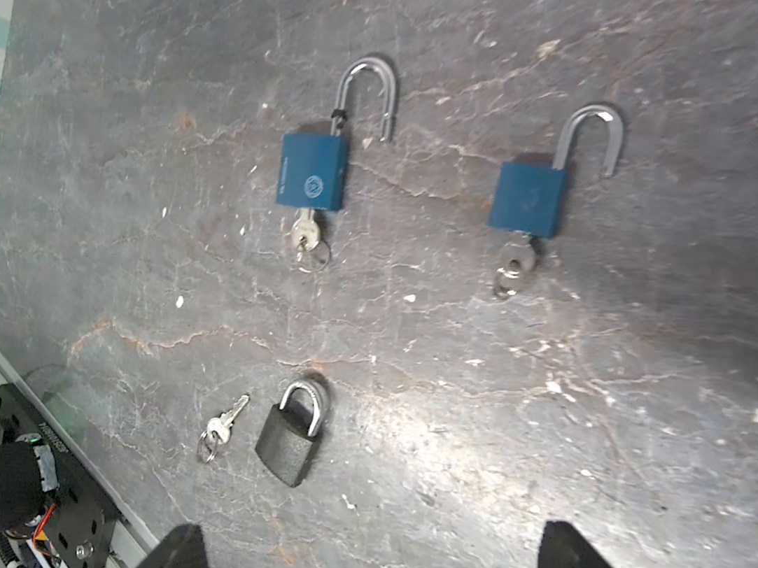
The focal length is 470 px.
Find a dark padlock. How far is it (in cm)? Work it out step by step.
Pixel: (290, 437)
Opposite edges: (266, 419), (317, 440)
Span in pixels = √((317 − 266)² + (440 − 419)²) = 55 px
Actual span ≈ 3.1 cm
Depth = focal length × actual span / span in pixels = 470 × 3.1 / 55 = 26.5 cm
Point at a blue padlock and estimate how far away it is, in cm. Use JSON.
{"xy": [528, 198], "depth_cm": 18.3}
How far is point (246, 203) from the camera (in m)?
0.280
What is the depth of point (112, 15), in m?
0.360
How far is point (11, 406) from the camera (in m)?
0.429
